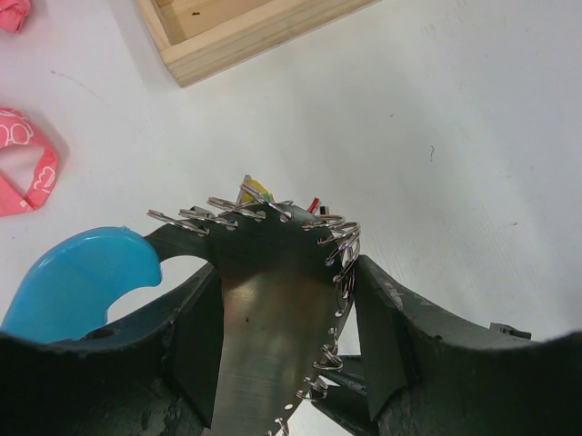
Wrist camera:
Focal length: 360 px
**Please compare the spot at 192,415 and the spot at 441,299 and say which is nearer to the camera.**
The spot at 192,415

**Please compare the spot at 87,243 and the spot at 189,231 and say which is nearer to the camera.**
The spot at 87,243

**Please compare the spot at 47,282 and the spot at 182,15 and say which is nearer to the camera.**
The spot at 47,282

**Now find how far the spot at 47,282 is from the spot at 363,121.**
13.0 inches

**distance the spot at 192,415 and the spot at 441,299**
12.6 inches

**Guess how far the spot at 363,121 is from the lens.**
14.8 inches

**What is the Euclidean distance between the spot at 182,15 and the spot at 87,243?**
14.3 inches

